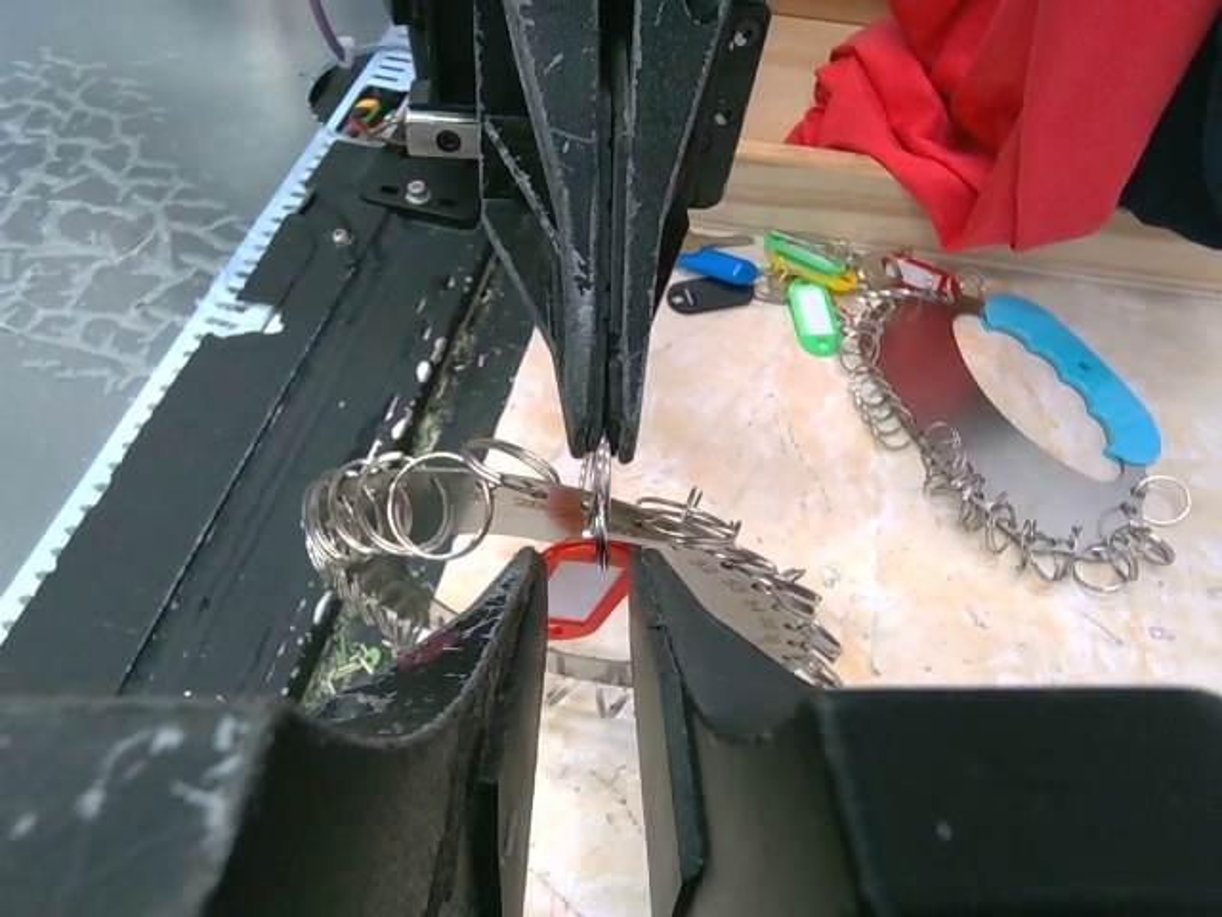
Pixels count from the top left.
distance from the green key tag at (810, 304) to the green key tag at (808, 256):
3.1cm.
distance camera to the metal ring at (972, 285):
41.6cm.
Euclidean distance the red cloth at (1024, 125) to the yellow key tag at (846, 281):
11.3cm.
